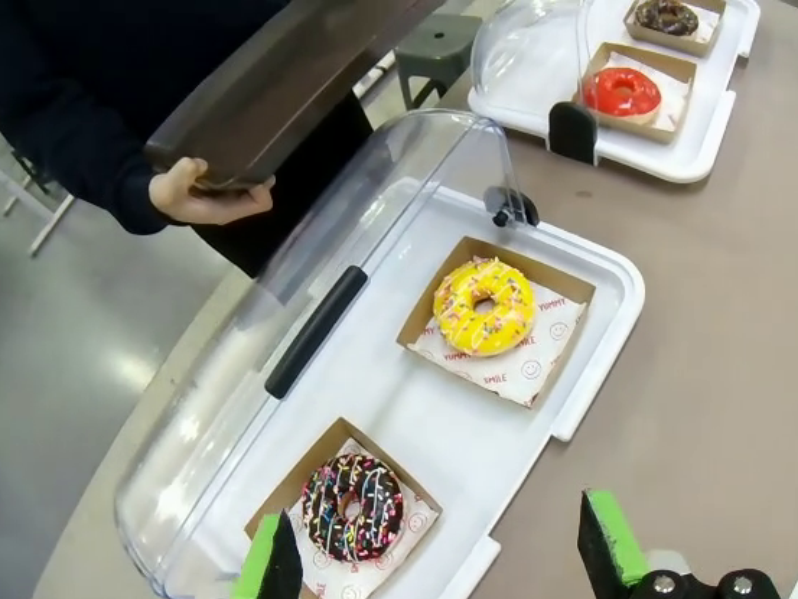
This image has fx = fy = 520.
Q: On which side should I place a label so it sits over the cardboard box located at (683, 44), right or left? Return JSON.
A: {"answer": "right"}
Q: If the wrist camera were aimed at the sprinkled chocolate donut located at (349, 477), which way should it pan to aim at the yellow donut located at (475, 332), left or right? Return JSON.
A: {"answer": "right"}
